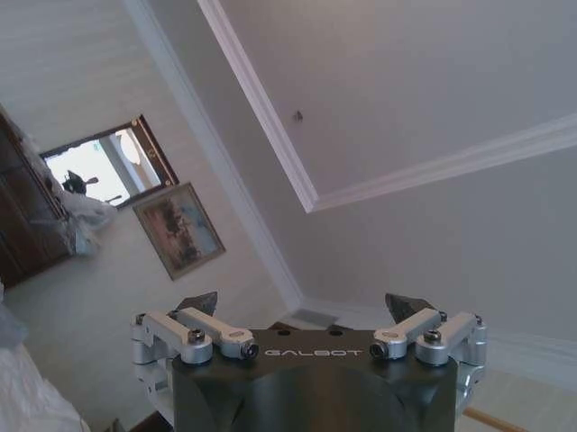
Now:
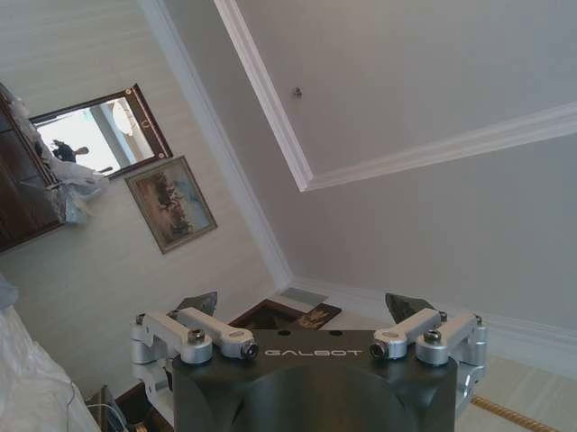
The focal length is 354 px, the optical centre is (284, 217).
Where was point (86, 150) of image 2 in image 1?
[96, 180]
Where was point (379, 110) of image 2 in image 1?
[379, 129]
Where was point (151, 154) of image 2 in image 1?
[158, 182]
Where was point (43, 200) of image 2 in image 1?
[53, 233]
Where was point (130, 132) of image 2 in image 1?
[138, 161]
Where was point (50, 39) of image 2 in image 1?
[59, 77]
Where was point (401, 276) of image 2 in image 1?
[413, 294]
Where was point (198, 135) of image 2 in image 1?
[203, 161]
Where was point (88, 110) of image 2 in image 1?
[98, 141]
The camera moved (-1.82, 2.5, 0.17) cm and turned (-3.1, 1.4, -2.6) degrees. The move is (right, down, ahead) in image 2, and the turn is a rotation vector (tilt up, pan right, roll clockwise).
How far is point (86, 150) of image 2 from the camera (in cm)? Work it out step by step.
In image 1: (96, 180)
Lens distortion: small
With the camera's turn undone = (96, 180) rotated by (3.1, -1.4, 2.6) degrees = (86, 151)
Shift in y = 151 - 150 = 1 px, too small to triangulate
Estimated depth: about 308.5 cm
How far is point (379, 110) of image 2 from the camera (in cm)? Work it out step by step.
In image 1: (379, 129)
Lens distortion: small
With the camera's turn undone = (379, 129) rotated by (3.1, -1.4, 2.6) degrees = (375, 113)
Shift in x = 375 - 379 = -4 px, too small to triangulate
Estimated depth: about 212.5 cm
